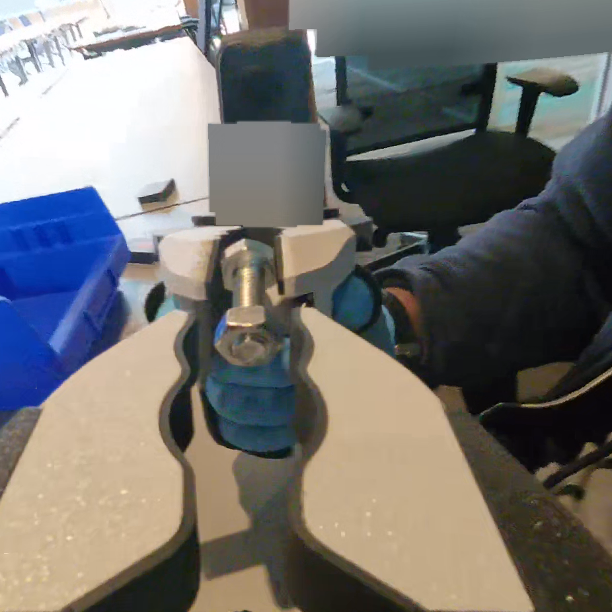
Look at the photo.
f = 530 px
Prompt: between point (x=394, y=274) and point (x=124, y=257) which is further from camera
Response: Point (x=124, y=257).

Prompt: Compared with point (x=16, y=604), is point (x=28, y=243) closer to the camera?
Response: Nope.

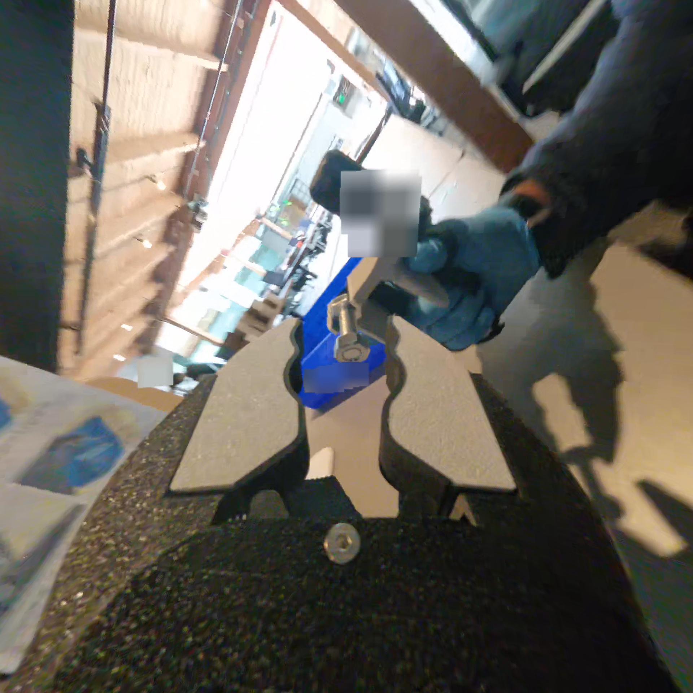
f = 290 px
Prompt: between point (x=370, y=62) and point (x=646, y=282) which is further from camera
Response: Point (x=370, y=62).

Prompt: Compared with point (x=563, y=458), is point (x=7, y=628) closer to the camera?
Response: Nope.

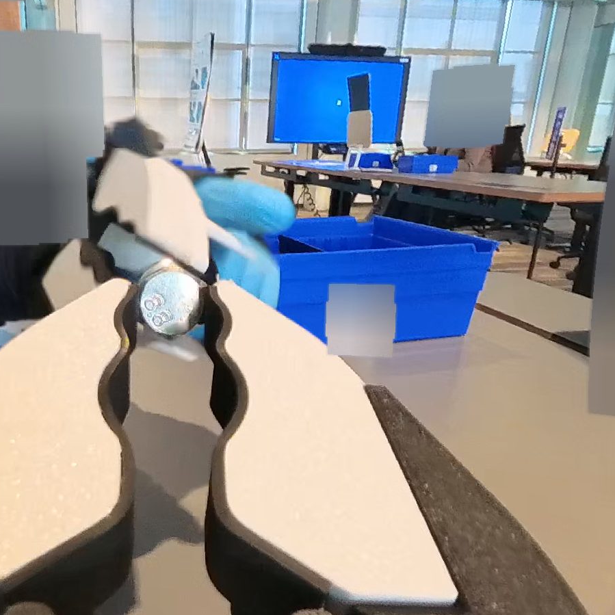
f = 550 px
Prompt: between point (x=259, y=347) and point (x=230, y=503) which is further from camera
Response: Point (x=259, y=347).

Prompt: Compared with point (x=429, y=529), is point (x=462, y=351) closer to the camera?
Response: Nope.

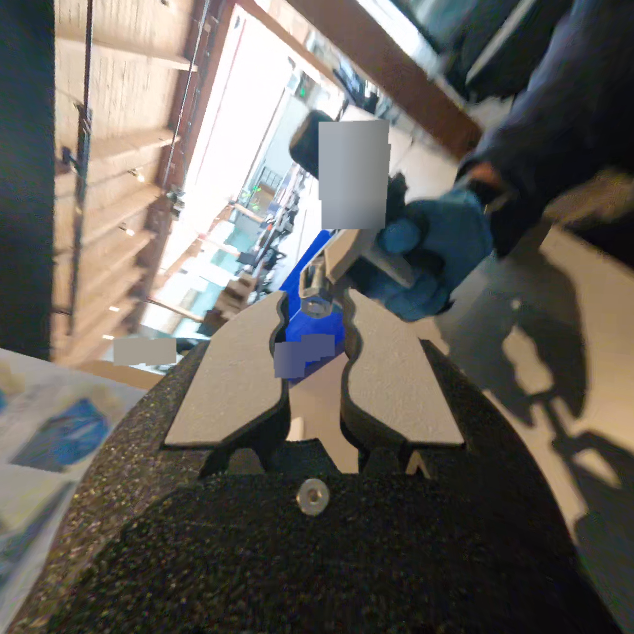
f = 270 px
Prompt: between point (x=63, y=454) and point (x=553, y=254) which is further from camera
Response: Point (x=63, y=454).

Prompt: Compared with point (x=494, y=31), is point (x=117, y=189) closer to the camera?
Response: Nope.

